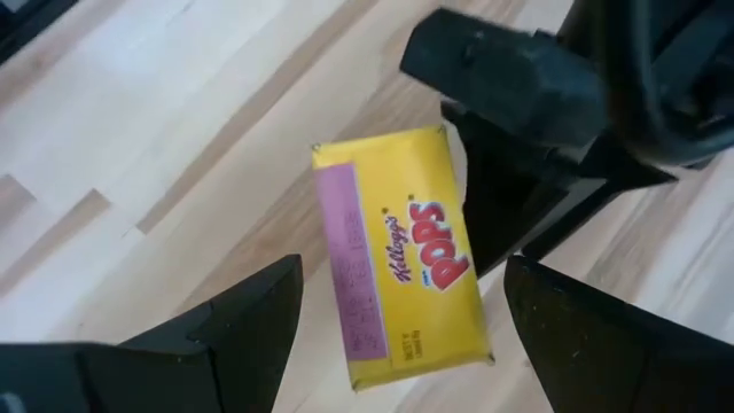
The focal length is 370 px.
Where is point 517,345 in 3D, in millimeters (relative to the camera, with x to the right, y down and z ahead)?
(89, 83, 224)

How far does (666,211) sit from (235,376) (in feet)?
0.943

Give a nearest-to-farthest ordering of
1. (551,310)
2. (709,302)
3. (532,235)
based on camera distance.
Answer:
(551,310), (532,235), (709,302)

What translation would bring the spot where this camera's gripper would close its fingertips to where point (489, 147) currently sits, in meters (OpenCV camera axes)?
(0.032, -0.041, 0.026)

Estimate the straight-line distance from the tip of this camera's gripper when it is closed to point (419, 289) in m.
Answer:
0.012

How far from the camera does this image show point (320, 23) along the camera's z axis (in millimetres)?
249

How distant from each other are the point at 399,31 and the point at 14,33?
0.804 ft

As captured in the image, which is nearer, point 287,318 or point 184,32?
point 287,318

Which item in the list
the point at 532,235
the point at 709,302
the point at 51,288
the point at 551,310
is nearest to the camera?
the point at 551,310

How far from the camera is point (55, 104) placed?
226mm

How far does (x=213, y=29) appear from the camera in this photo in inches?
9.55

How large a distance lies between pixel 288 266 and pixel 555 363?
6.7 cm

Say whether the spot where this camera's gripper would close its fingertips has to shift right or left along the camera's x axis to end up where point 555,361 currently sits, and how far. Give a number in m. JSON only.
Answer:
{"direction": "right", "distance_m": 0.031}

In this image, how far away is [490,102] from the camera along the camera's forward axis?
9.4 centimetres

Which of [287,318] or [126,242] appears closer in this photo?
[287,318]

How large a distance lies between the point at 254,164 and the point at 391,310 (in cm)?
16.3

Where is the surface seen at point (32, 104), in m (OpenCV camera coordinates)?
(-0.207, -0.063, 0.225)

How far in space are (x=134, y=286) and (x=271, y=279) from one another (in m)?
0.171

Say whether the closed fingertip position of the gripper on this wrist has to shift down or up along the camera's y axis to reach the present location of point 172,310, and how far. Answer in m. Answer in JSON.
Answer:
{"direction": "down", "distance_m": 0.040}

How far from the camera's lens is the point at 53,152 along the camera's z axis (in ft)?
0.724

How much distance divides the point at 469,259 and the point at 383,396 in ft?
0.486

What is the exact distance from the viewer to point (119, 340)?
8.09 inches

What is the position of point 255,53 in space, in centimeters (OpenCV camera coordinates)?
(-7.6, -10.2, 24.2)

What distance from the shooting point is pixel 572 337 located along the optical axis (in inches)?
3.01

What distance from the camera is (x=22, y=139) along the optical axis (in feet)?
0.723

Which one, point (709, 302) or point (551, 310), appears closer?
point (551, 310)

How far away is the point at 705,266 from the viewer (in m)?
0.241
